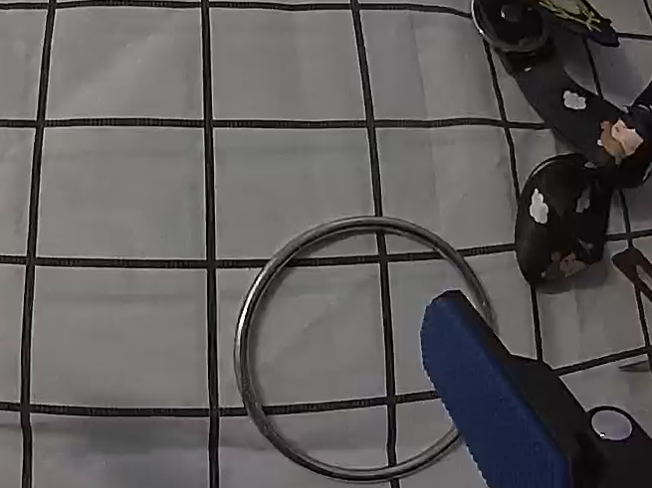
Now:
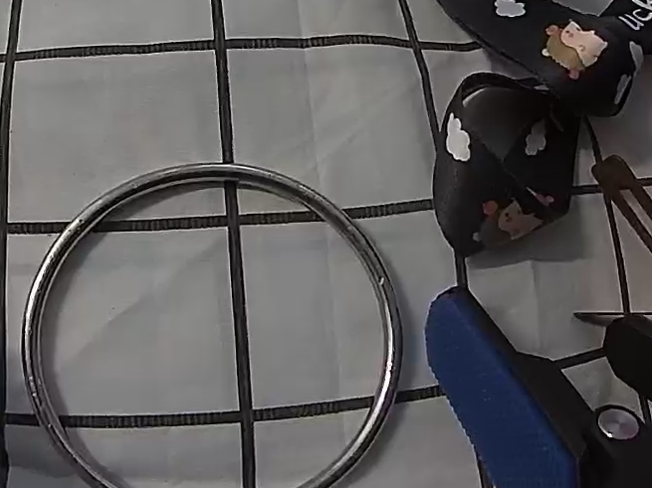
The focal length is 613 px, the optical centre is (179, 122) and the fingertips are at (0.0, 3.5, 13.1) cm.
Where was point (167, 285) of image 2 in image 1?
[338, 306]
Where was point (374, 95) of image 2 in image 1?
[478, 165]
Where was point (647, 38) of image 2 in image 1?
out of view
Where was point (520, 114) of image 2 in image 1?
[574, 182]
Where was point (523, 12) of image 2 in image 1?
[583, 106]
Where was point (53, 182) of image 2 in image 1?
[251, 228]
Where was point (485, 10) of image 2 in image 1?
[556, 102]
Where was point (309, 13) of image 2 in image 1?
[432, 98]
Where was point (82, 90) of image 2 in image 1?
[269, 155]
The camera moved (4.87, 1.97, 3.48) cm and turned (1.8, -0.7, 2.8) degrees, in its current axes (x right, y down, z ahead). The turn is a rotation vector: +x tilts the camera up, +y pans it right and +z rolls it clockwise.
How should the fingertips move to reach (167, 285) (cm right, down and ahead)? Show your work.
Same point in image 1: (338, 306)
Lens distortion: noticeable, but triangulation still works here
Without the rotation = (338, 306) rotated by (-1.8, 0.7, -2.8) degrees = (357, 320)
Parallax in x = 357 - 167 = 190 px
Pixels from centre = 357 - 179 = 178 px
Depth = (focal length * move right - pixels from centre * move ahead) / parallax = (613 * 4.87 - 178 * 3.48) / 190 = (2985.31 - 619.44) / 190 = 2365.87 / 190 = 12.5 cm
Right of the camera = (x - centre x) * depth / focal length = (167 - 179) * 12.5 / 613 = -0.2 cm
Down from the camera = (y - centre y) * depth / focal length = (285 - 122) * 12.5 / 613 = 3.3 cm
From the fingertips = (right, down, depth) - fingertips = (-0.2, 3.3, 12.5) - (0.0, 3.5, 13.1) = (-0.2, -0.2, -0.6) cm
Between the fingers? yes
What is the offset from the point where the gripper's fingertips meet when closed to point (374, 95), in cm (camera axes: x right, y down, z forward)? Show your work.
Same point in image 1: (478, 165)
Lens distortion: too large to triangulate
Estimated depth: about 13.1 cm
Right of the camera = (x - centre x) * depth / focal length = (374 - 179) * 13.1 / 613 = 4.2 cm
Down from the camera = (y - centre y) * depth / focal length = (95 - 122) * 13.1 / 613 = -0.6 cm
From the fingertips = (right, down, depth) - fingertips = (4.2, -0.6, 13.1) - (0.0, 3.5, 13.1) = (4.2, -4.1, 0.0) cm
Between the fingers? no
